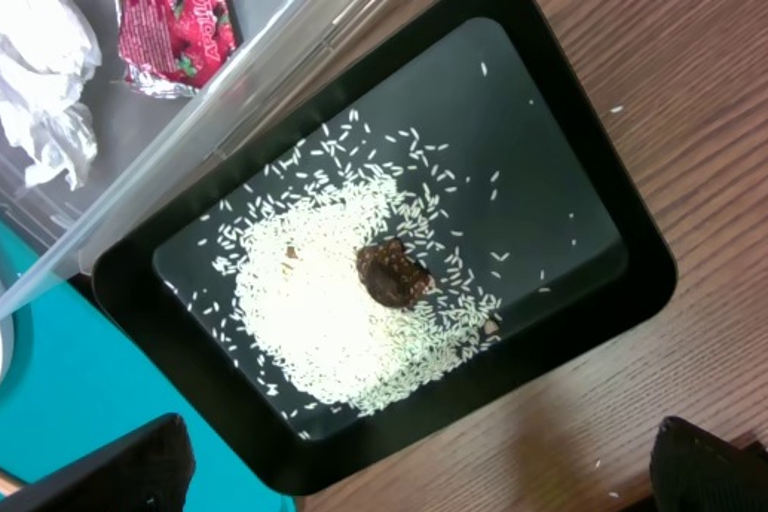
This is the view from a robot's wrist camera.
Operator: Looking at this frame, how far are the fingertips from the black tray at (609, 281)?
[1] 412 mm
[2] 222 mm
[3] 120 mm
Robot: 2
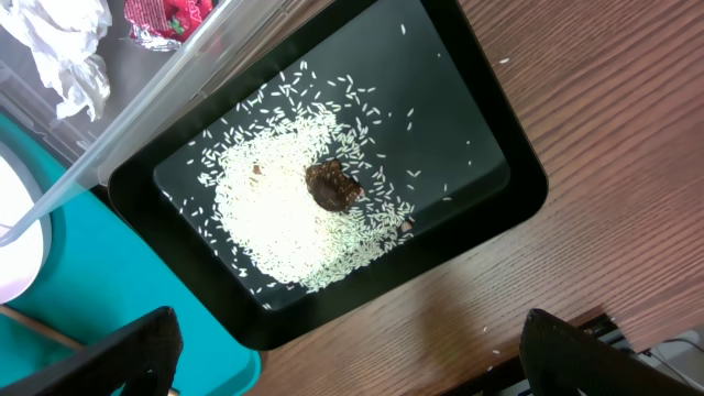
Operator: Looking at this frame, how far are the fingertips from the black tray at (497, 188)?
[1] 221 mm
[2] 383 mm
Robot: 1
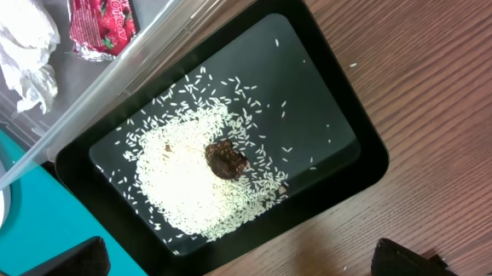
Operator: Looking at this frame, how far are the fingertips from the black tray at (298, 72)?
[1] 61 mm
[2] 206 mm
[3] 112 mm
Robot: 2
